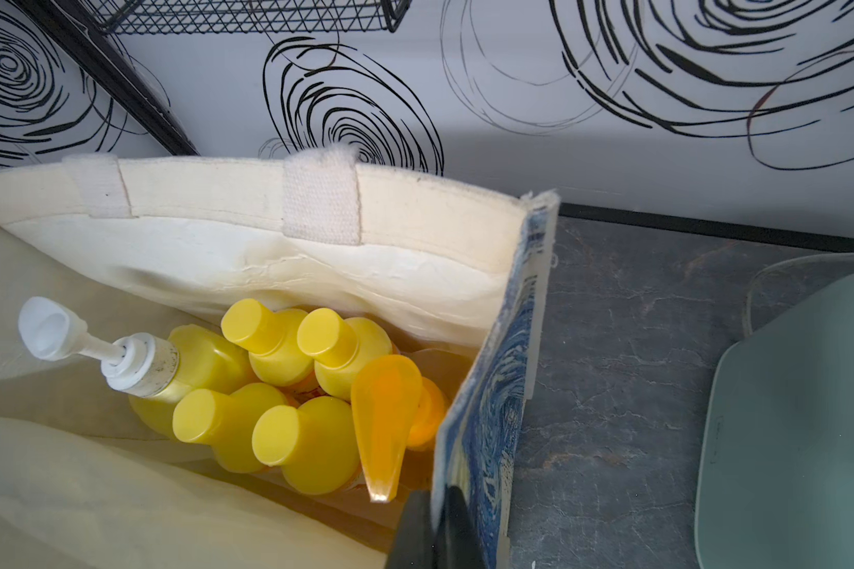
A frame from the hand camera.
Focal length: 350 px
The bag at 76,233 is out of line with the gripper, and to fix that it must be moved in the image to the right.
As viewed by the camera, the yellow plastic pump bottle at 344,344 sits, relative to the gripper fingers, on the left.
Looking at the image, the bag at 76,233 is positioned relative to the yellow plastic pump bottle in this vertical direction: up.
